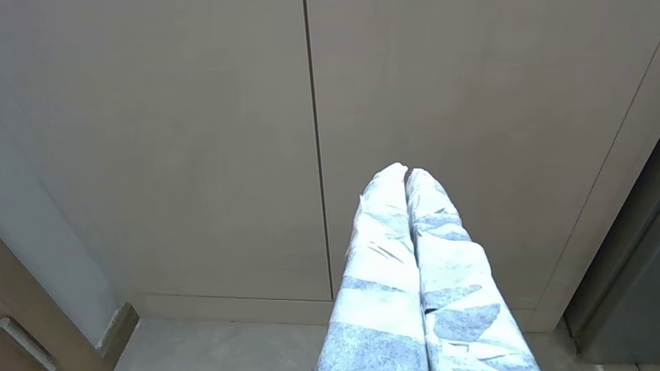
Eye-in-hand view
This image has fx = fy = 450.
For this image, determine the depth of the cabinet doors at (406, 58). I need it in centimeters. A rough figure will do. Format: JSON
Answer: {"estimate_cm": 59}
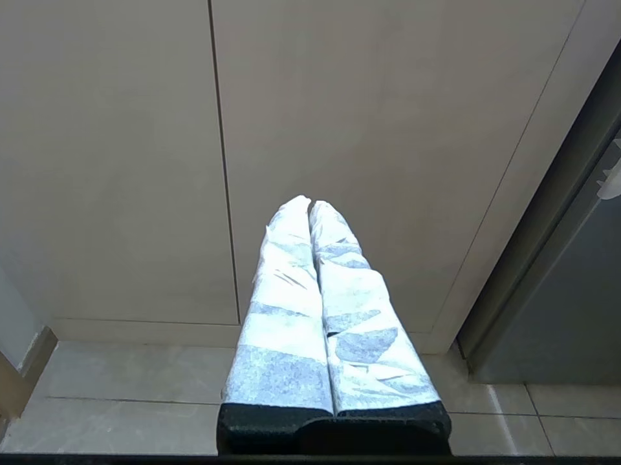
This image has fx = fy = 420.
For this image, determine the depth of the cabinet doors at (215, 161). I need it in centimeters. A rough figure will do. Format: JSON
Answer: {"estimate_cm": 66}
